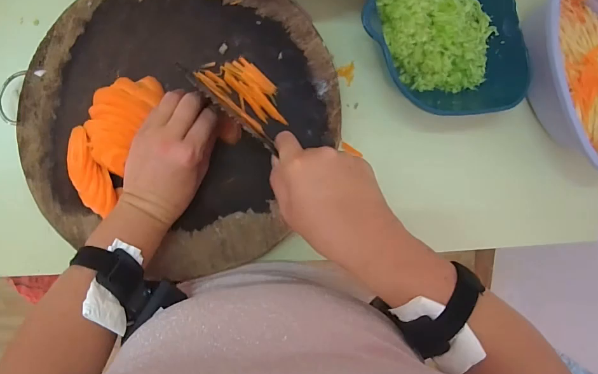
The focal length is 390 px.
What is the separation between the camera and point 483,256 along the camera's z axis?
4.535 ft

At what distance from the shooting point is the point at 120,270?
0.28 meters

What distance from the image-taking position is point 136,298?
0.982 ft

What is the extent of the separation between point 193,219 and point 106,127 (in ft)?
0.42

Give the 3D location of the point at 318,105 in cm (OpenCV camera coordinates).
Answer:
(2.0, -8.5, 40.3)

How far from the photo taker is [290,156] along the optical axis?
0.29 metres

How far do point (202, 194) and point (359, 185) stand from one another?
0.17 meters

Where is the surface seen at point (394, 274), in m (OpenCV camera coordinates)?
(0.067, 0.059, 0.261)

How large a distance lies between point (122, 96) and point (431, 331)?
33.7 centimetres

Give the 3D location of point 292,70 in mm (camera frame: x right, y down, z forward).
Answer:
(-6, -122, 396)

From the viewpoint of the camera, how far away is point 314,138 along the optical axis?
0.40 metres

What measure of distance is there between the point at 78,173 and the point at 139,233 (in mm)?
103

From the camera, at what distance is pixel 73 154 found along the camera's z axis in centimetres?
33.8

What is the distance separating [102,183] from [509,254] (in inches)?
47.99

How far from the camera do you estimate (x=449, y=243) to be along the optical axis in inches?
18.56

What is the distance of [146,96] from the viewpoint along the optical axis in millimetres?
346

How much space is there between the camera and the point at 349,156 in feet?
0.99

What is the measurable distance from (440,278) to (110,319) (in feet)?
0.81
